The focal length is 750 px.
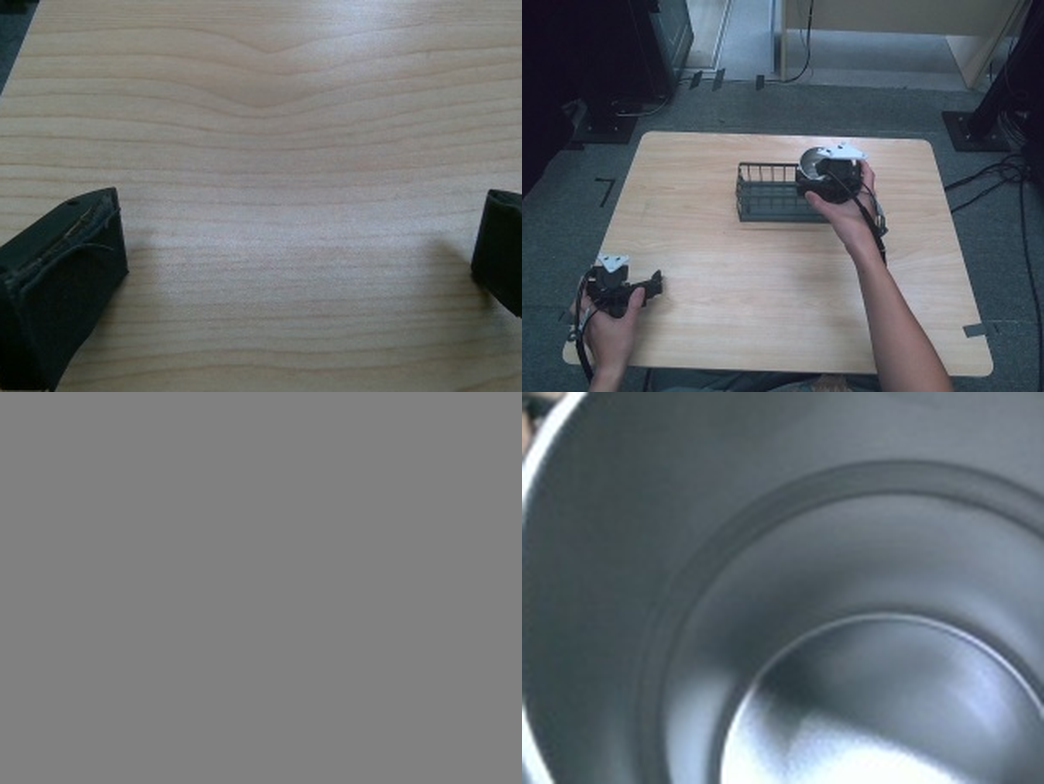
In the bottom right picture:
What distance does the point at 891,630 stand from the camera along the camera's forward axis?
113 millimetres

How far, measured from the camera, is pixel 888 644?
0.113 m

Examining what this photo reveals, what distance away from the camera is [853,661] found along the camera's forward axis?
0.370 ft

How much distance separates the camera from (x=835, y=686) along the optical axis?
112 mm
